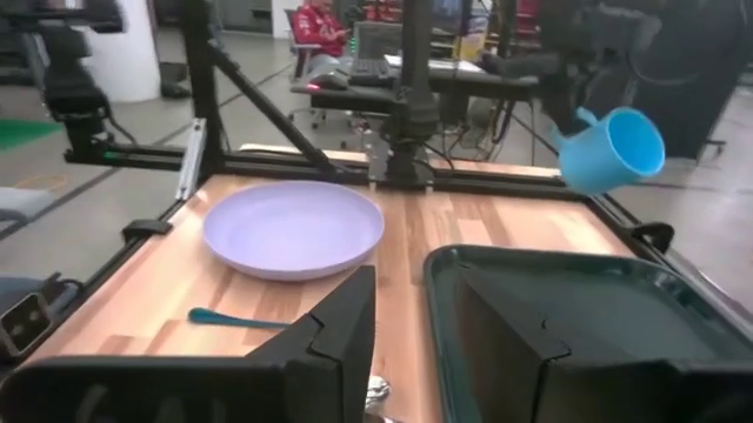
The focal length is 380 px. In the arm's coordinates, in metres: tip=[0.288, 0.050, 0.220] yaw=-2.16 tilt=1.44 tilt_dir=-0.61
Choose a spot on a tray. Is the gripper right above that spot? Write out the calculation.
Tray: at (565, 307)
Going straight down, the gripper lands: below the image
Gap right in the image ≈ 0.245 m
Gap up in the image ≈ 0.270 m
Image right, in the arm's axes = (cos(yaw), sin(yaw)) = (cos(-2.16), sin(-2.16)) = (-0.556, -0.831)
Image up, in the arm's axes = (-sin(yaw), cos(yaw)) = (0.831, -0.556)
Move = gap right · image right + gap up · image up = 0.245 · (-0.556, -0.831) + 0.270 · (0.831, -0.556) = (0.088, -0.354) m
New position = tip + move = (0.288, 0.050) + (0.088, -0.354) = (0.376, -0.304) m
Distance to move = √(0.088² + (-0.354)²) = 0.365 m
Lined up (within 0.02 m)? 0.365 ≥ 0.02, so no
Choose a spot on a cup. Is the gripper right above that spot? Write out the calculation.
Cup: at (612, 149)
Going straight down, the gripper lands: below the image
Gap right in the image ≈ 0.242 m
Gap up in the image ≈ 0.298 m
Image right, in the arm's axes = (cos(yaw), sin(yaw)) = (cos(-2.16), sin(-2.16)) = (-0.556, -0.831)
Image up, in the arm's axes = (-sin(yaw), cos(yaw)) = (0.831, -0.556)
Move = gap right · image right + gap up · image up = 0.242 · (-0.556, -0.831) + 0.298 · (0.831, -0.556) = (0.113, -0.367) m
New position = tip + move = (0.288, 0.050) + (0.113, -0.367) = (0.401, -0.317) m
Distance to move = √(0.113² + (-0.367)²) = 0.384 m
Lined up (within 0.02 m)? 0.384 ≥ 0.02, so no
